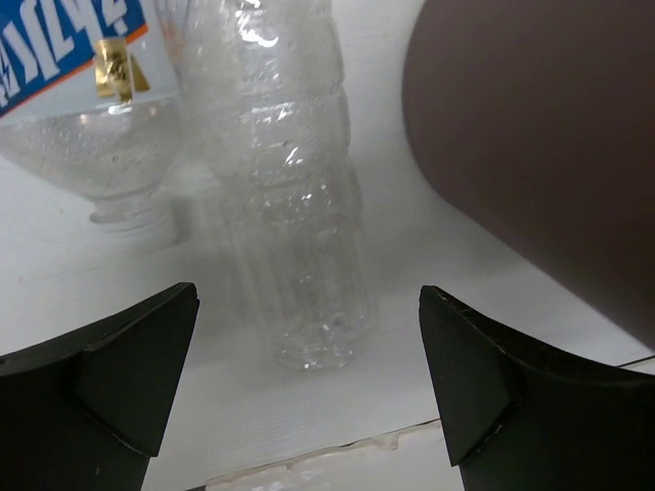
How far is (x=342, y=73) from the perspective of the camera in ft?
0.637

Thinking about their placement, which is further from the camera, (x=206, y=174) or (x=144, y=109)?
(x=206, y=174)

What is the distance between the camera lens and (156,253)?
8.29 inches

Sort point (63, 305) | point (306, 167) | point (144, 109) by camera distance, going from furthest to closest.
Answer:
point (63, 305) → point (306, 167) → point (144, 109)

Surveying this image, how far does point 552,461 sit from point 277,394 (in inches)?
8.57

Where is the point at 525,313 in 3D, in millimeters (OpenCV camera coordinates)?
(145, 45, 281)

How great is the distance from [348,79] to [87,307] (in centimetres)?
18.1

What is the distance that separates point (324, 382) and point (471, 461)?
0.177 m

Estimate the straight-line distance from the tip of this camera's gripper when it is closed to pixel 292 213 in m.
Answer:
0.032

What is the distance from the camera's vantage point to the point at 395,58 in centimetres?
19.6

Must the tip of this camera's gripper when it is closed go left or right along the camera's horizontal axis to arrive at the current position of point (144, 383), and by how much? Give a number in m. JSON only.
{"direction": "left", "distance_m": 0.042}

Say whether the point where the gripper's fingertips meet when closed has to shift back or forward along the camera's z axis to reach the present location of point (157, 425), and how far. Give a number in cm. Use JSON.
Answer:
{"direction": "back", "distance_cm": 3.3}

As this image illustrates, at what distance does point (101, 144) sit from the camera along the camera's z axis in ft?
0.424

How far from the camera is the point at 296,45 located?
5.39 inches

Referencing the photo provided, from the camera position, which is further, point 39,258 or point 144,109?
point 39,258

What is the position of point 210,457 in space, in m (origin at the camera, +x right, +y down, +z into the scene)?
(-0.075, 0.143, 0.274)

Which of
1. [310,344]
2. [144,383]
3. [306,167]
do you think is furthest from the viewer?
[310,344]

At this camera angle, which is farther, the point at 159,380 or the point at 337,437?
the point at 337,437

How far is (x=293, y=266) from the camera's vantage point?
6.53 inches

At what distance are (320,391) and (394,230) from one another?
121 millimetres

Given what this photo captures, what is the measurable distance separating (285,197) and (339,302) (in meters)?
0.051

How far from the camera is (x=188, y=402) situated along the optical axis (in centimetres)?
25.3

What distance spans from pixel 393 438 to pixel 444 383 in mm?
209

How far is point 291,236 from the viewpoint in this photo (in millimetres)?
160

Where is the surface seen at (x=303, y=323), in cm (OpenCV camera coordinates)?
(-0.7, 3.3, 17.8)

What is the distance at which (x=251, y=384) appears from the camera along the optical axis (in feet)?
0.842

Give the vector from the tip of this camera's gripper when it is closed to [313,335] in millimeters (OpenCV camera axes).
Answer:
(3, 22, 31)
